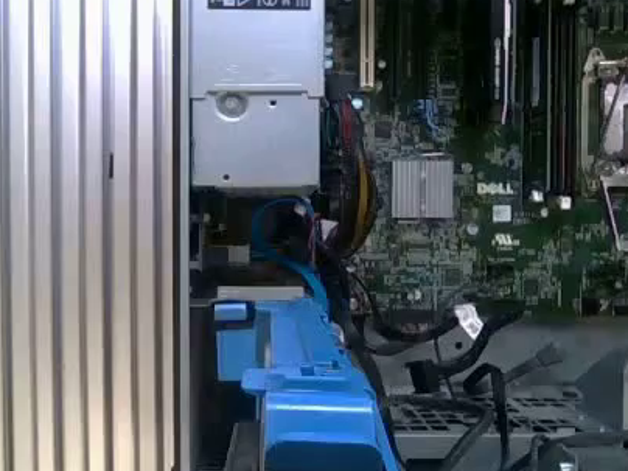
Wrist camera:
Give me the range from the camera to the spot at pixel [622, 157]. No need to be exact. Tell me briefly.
Depth: 46 cm.

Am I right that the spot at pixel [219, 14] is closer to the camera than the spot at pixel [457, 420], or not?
Yes.

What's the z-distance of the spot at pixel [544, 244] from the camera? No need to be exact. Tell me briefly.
Depth: 46 cm.

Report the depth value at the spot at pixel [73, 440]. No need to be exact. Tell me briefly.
Roughly 46 cm.

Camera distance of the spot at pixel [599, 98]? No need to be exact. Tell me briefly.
Estimated at 46 cm.

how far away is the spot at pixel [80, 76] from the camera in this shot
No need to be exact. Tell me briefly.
It's 46 cm away.

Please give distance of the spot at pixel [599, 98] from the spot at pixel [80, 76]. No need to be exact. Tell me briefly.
The distance is about 38 cm.

